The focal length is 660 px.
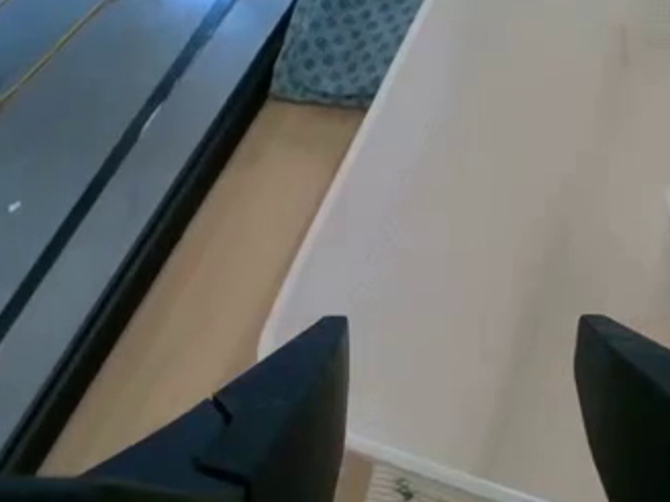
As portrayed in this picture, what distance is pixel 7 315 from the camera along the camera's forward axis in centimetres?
193.9

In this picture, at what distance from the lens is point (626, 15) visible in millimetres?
427

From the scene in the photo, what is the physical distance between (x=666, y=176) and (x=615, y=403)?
354mm

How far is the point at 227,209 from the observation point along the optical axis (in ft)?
1.72

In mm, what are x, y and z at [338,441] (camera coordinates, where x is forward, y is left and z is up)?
(94, -1, -27)

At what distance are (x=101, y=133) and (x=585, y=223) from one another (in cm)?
210.4

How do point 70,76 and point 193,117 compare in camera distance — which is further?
point 70,76

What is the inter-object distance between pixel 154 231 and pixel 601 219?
32.7 centimetres

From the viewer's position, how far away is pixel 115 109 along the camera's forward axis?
229.2 centimetres

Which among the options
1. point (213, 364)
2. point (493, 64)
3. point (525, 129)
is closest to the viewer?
point (493, 64)

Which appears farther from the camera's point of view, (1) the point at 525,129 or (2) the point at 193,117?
(2) the point at 193,117

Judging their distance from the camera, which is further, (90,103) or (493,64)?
(90,103)

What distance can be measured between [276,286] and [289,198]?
0.08 metres

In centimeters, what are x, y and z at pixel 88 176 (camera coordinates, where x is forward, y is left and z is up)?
(214.6, 77.5, 23.7)

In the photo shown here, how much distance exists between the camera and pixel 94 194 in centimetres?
208.4

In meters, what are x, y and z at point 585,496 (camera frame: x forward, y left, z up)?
(0.319, -0.123, -0.121)

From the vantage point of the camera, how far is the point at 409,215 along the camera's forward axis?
0.25 m

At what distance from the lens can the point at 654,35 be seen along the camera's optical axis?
1.412 feet

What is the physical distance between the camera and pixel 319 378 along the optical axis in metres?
0.08

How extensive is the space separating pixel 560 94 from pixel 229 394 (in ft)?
1.11

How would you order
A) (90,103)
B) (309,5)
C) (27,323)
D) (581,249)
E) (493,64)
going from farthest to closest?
(90,103)
(27,323)
(309,5)
(581,249)
(493,64)

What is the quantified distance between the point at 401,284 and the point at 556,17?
191 millimetres

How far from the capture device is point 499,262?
33.0 cm
